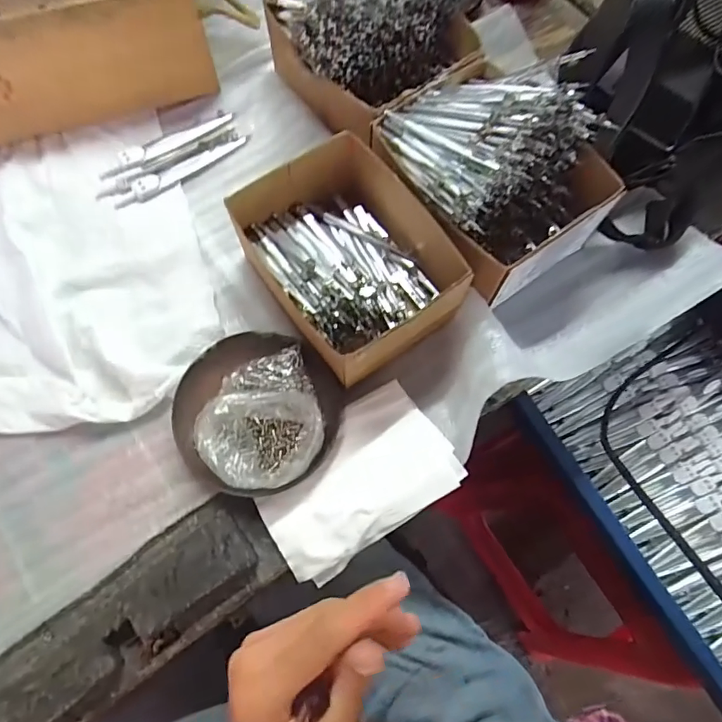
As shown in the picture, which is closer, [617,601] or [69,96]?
[69,96]

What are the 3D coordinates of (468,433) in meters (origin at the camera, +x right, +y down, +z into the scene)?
(0.075, 0.050, 0.348)

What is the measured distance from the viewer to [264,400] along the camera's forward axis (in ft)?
1.119

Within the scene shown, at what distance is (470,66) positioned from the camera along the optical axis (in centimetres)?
40.0

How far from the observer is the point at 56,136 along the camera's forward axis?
17.65 inches

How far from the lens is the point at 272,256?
14.57 inches

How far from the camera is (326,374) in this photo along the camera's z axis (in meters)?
0.375

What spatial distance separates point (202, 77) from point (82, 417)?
1.064 feet

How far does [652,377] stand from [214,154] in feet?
1.608

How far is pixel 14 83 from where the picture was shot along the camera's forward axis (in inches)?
15.98

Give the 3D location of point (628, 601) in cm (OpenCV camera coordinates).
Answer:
(27.9, 25.2, 52.4)

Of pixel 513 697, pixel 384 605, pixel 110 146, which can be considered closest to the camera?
pixel 384 605

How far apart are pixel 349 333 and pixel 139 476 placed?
18.4 cm

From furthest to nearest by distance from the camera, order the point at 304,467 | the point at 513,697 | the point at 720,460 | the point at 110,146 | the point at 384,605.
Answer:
1. the point at 720,460
2. the point at 110,146
3. the point at 513,697
4. the point at 304,467
5. the point at 384,605

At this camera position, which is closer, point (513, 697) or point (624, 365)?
point (513, 697)

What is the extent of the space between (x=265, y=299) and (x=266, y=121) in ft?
0.585

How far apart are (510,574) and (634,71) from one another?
2.162ft

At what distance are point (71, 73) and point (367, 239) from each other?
0.284 meters

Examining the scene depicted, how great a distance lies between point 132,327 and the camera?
38.6 cm

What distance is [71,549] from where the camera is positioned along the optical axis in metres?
0.344

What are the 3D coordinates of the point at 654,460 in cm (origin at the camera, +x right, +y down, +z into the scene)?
(29.5, 10.0, 50.4)

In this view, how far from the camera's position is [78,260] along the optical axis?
404 mm

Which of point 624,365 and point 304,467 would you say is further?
point 624,365
